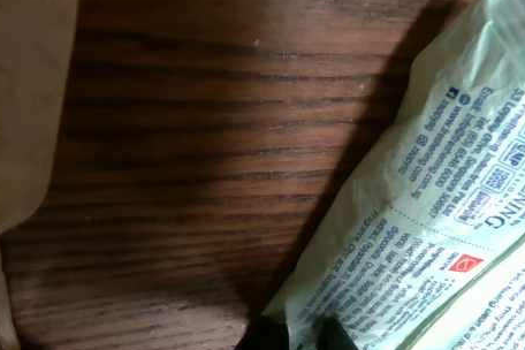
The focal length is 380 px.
From the wrist camera's point of view, how high or low is the mint-green packet relative to the gripper's aim (mm)? Tell me briefly.
=> That's 16 millimeters up, gripper frame.
How far forward along the approach axis does the mint-green packet sit relative to the gripper's fingertips (mm)? Tell me briefly.
=> 10 millimeters ahead.
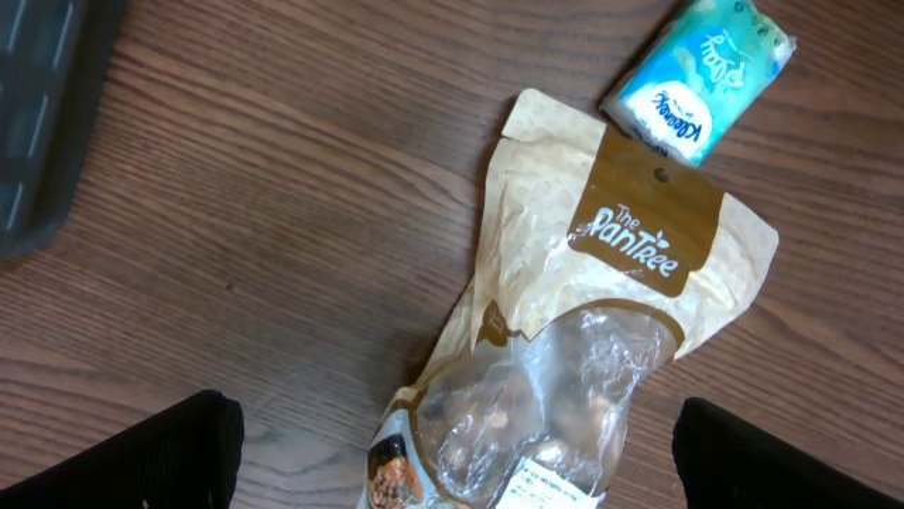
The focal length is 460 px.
From the wrist camera's point of view, how high or low is the white printed label at column 531, row 482 relative to the gripper's aim (mm)? Tell me briefly.
=> That's 118 millimeters down, gripper frame.
How far forward along the approach axis does the white printed label at column 531, row 482 sit relative to the gripper's fingertips (mm)? Tell me briefly.
=> 75 millimeters ahead.
